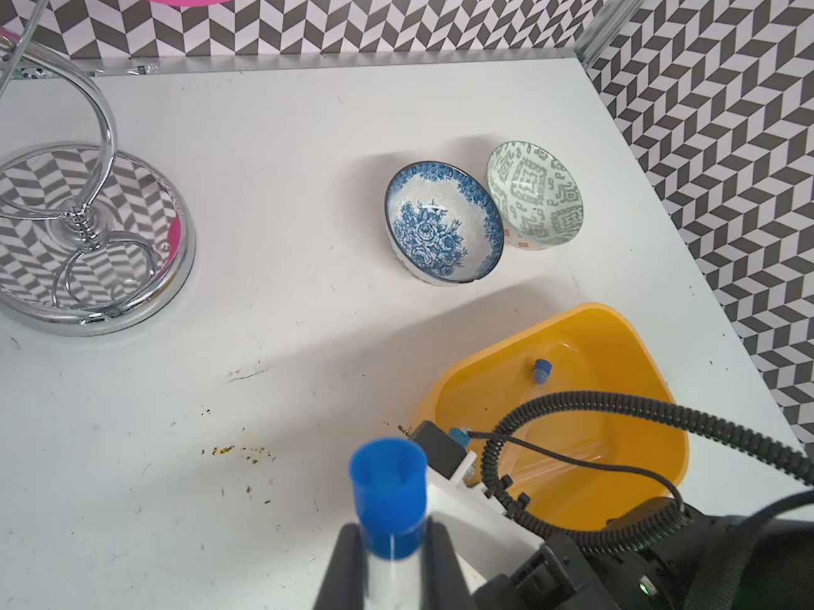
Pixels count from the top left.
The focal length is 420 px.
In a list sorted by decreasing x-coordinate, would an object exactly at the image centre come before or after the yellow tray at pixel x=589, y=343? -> after
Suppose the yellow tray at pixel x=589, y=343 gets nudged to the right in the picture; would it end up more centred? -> no
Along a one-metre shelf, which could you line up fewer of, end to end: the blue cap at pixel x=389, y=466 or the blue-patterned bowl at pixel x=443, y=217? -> the blue-patterned bowl
